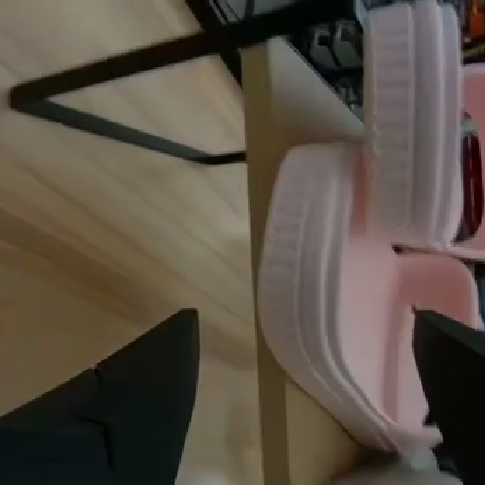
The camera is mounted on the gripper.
What translation of the gripper, in its own frame, lands the fingertips on the pink slide at column 367, row 196 in cm? Roughly is fine. Answer in a sentence.

Relative to the jaws and in their own frame, the pink slide at column 367, row 196 is 2 cm to the right, 2 cm up and 5 cm forward.

